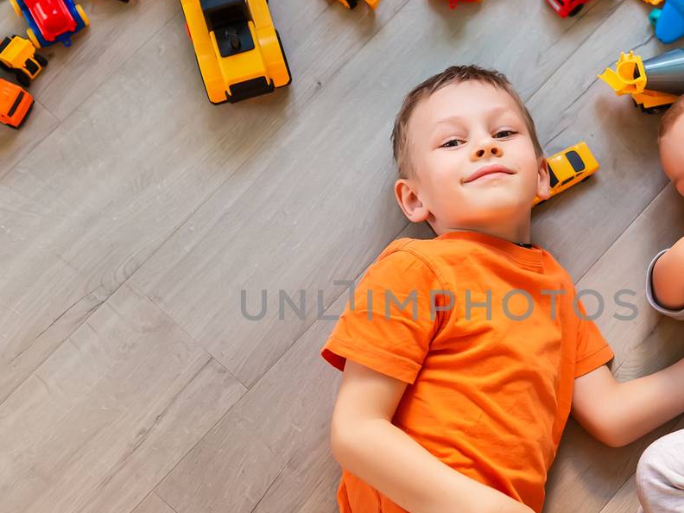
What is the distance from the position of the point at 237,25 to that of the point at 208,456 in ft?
2.15

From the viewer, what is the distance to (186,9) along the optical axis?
1.45m

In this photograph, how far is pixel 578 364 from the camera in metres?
1.29

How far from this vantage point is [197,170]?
4.76ft

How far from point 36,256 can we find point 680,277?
3.16 feet

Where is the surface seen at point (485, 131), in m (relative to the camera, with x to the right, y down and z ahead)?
(0.20, -0.17, 1.24)

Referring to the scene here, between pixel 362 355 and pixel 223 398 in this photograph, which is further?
pixel 223 398

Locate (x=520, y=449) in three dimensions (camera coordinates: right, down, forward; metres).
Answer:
(0.24, 0.26, 1.19)

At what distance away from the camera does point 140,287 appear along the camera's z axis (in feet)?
4.66

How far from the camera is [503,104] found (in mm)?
1261

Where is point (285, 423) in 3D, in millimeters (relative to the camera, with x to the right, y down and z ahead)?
(-83, 250, 1357)

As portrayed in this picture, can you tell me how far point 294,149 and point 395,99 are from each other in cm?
18

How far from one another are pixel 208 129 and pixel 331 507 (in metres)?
0.61

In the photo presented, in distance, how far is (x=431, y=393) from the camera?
3.94ft

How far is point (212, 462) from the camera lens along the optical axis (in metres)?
1.36

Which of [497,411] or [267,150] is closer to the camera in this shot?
[497,411]

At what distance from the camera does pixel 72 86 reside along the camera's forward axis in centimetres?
150

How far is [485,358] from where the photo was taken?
3.94 feet

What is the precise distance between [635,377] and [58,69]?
1.03m

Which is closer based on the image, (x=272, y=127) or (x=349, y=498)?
(x=349, y=498)

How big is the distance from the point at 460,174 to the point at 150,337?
1.76ft
